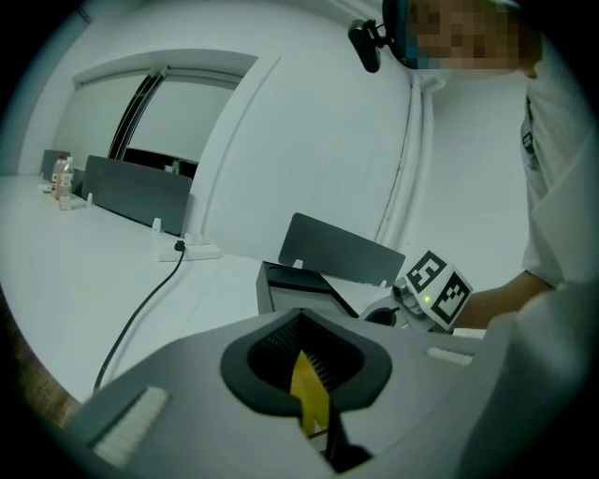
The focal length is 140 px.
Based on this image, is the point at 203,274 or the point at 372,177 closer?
the point at 203,274

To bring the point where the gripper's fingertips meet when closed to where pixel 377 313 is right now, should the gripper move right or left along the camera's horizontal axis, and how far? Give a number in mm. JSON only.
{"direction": "right", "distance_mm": 123}

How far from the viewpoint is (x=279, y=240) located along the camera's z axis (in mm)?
702

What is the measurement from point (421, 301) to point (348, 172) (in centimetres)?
75.3

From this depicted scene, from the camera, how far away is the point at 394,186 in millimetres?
810

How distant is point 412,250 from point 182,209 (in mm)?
1302

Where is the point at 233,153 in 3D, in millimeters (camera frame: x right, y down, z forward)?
(-303, -391, 557)

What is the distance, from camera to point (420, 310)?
137 mm

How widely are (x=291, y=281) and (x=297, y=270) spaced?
73 mm

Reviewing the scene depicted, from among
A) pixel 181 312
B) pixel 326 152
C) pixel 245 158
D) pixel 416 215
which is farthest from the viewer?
pixel 416 215

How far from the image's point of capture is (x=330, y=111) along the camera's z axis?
0.62 meters

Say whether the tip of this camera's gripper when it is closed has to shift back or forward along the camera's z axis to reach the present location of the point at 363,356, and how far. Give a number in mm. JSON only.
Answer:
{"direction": "back", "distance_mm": 65}

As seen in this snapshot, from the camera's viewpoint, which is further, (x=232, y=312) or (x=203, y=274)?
(x=203, y=274)

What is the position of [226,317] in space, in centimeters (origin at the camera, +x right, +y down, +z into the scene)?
(-15.1, 16.2, 24.9)

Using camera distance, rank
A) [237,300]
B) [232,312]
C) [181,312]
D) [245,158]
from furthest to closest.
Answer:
[245,158] > [237,300] > [232,312] > [181,312]

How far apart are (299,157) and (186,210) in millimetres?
587

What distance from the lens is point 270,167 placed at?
617 mm

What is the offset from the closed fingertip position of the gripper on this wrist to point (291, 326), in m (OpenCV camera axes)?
(-0.013, 0.006, -0.023)

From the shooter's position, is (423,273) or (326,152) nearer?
(423,273)

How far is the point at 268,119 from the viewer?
55.7cm

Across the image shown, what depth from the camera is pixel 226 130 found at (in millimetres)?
501

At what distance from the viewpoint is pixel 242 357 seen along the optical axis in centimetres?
4.4

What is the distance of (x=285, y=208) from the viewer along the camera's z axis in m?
0.68

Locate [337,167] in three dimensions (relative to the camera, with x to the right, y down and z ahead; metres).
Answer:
(0.203, -0.383, 0.701)

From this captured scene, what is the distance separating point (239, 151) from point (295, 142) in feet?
0.89

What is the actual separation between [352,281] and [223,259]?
655mm

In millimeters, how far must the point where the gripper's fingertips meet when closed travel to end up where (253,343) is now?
63
